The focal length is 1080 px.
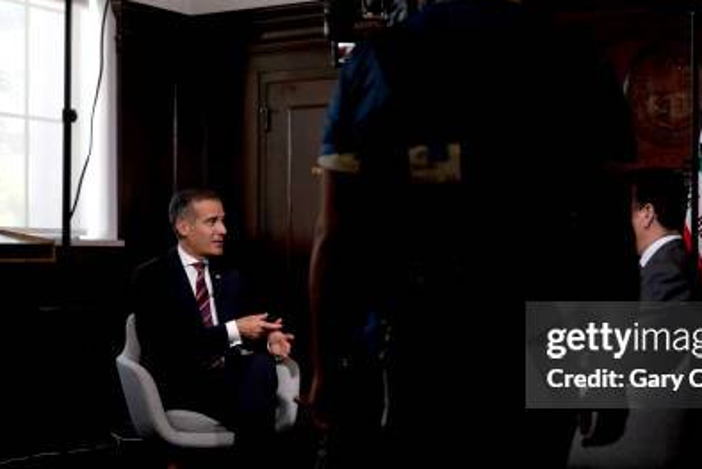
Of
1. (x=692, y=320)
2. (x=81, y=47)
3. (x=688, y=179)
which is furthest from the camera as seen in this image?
(x=81, y=47)

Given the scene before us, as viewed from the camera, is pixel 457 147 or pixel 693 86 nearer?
pixel 457 147

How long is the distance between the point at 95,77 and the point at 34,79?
35cm

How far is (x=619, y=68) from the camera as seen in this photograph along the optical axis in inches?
193

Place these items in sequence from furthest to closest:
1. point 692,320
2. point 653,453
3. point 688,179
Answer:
point 688,179, point 692,320, point 653,453

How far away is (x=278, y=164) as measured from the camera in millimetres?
6015

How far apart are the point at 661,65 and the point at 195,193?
7.06 feet

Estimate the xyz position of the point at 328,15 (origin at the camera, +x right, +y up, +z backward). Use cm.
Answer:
(-7, 72, -358)

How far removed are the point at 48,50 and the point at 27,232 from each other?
952 millimetres

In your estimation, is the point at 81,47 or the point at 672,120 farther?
the point at 81,47

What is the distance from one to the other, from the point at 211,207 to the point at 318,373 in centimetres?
255

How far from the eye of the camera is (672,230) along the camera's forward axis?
3368 mm

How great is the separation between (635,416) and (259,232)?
370cm

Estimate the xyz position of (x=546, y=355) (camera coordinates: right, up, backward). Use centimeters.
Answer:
(37, -23, -204)

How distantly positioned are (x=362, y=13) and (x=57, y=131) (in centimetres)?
241

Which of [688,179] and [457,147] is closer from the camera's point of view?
[457,147]

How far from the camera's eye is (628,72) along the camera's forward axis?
4.85 meters

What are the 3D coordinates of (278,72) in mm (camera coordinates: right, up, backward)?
(-395, 891, -6007)

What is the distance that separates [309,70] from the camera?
19.3ft

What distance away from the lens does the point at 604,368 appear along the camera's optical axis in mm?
2768

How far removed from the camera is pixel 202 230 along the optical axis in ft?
13.7

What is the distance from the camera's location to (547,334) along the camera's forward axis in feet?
5.70

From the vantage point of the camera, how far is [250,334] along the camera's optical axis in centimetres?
386
